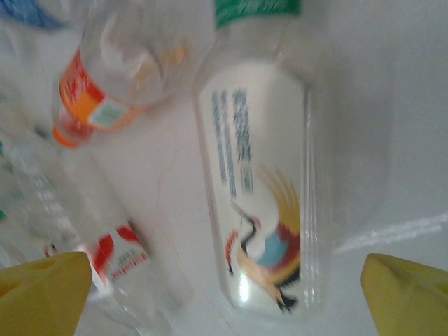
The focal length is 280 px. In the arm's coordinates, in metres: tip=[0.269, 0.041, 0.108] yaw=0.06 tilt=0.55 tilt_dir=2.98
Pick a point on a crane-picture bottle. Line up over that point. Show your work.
Crane-picture bottle: at (259, 188)
Going straight down, the gripper lands at: (266, 221)
Offset right in the image ≈ -0.004 m
Offset up in the image ≈ 0.015 m
Image right, in the arm's axes = (cos(yaw), sin(yaw)) = (cos(0.06), sin(0.06)) = (0.998, 0.060)
Image up, in the arm's axes = (-sin(yaw), cos(yaw)) = (-0.060, 0.998)
Move = offset right * image right + offset up * image up = -0.004 * (0.998, 0.060) + 0.015 * (-0.060, 0.998) = (-0.005, 0.015) m
New position = tip + move = (0.269, 0.041) + (-0.005, 0.015) = (0.264, 0.056) m
Length of the move = sqrt((-0.005)^2 + 0.015^2) = 0.016 m
Already lined up (within 0.02 m)? 0.016 < 0.02, so yes
